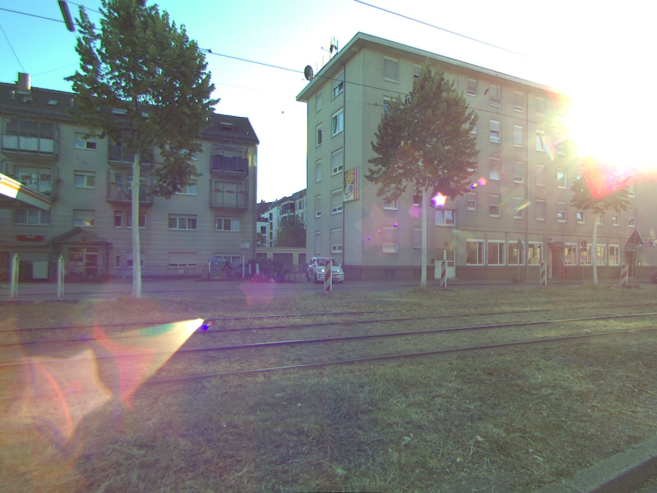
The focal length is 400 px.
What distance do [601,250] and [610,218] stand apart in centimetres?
349

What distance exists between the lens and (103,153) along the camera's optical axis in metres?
33.0

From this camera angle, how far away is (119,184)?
33.5 m

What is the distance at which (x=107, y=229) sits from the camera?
108ft

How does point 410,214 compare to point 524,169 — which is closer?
point 410,214

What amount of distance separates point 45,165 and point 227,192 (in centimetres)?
1366

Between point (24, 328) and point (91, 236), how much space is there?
92.7 feet

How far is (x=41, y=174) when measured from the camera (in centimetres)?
3012

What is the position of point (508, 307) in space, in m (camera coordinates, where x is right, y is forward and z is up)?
(5.10, 11.26, -1.65)

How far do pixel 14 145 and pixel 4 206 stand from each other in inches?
173

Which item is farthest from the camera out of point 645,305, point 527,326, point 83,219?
point 83,219

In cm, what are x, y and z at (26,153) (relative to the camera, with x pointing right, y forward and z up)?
(-2234, 3063, 659)

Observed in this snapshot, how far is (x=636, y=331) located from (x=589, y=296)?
26.5ft

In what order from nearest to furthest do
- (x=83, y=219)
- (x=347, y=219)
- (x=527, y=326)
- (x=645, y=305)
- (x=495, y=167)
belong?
1. (x=527, y=326)
2. (x=645, y=305)
3. (x=347, y=219)
4. (x=495, y=167)
5. (x=83, y=219)

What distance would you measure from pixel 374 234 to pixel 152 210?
19.6 m

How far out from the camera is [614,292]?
53.2ft

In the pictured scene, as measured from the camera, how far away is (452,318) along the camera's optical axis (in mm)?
9298

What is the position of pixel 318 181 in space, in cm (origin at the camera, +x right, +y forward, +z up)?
(-77, 3146, 486)

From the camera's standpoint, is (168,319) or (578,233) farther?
(578,233)

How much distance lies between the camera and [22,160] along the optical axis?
3091cm

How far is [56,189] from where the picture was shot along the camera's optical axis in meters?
31.7

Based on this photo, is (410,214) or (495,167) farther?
(495,167)

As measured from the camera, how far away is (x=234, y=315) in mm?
9344
